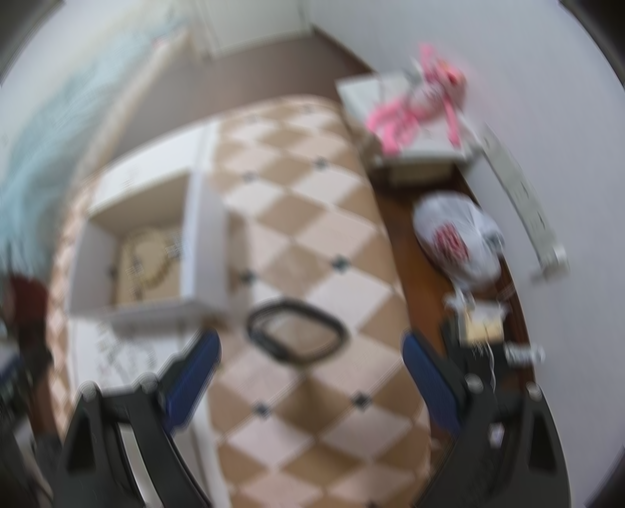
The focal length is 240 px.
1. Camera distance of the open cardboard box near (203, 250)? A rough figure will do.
7 inches
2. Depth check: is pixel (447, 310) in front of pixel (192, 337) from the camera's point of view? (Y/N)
N
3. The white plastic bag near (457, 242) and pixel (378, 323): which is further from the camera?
The white plastic bag near (457, 242)
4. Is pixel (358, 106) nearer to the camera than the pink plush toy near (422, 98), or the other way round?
The pink plush toy near (422, 98)
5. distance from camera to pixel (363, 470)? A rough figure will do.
6 inches
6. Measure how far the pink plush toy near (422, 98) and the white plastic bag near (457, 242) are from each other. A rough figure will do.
18 inches
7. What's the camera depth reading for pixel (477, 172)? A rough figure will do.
22 inches
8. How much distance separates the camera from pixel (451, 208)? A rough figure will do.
22 inches
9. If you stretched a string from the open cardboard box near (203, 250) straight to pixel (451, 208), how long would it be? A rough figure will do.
25 inches
